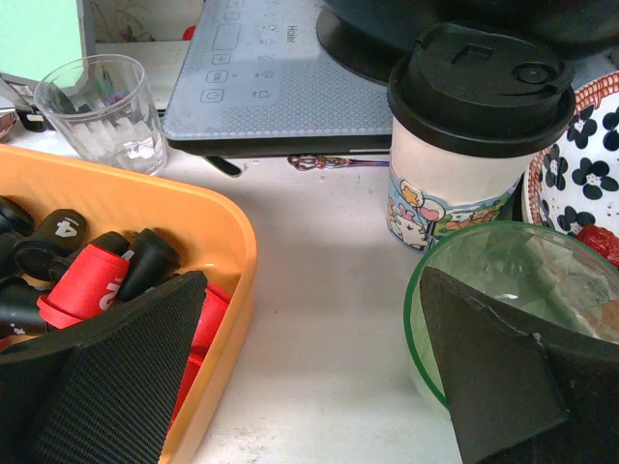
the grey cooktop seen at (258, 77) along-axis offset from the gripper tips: 8 inches
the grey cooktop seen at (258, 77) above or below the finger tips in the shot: above
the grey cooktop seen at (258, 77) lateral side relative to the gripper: left
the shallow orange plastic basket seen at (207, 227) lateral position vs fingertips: left: 2 inches
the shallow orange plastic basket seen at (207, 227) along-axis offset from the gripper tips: 3 inches
